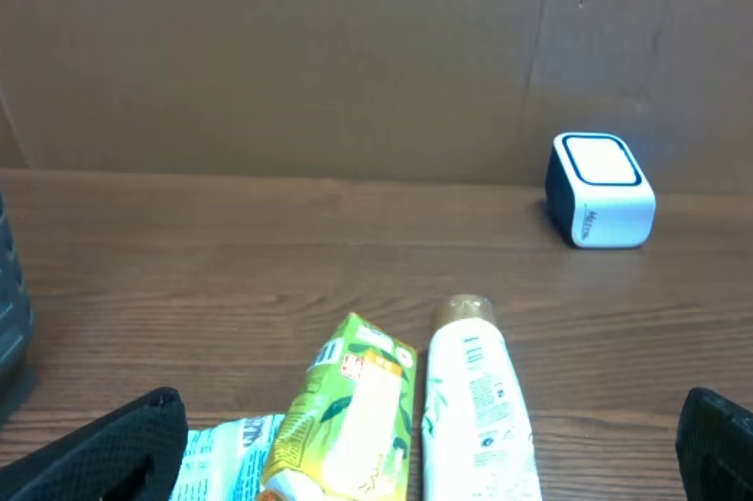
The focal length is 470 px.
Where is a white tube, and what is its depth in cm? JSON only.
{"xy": [482, 471], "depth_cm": 22.7}
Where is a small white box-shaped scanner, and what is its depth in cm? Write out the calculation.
Position in the image: (600, 192)
Edge pixels: (547, 190), (652, 190)
Size in pixels = 652 - 547 = 105 px
Physical size ≈ 11.0 cm
Depth = focal length · physical size / size in pixels = 470 · 11.0 / 105 = 49.2 cm
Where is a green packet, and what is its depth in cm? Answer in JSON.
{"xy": [337, 467], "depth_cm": 22.1}
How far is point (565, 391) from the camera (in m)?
0.325
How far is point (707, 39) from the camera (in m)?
0.554
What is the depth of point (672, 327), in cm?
39.4
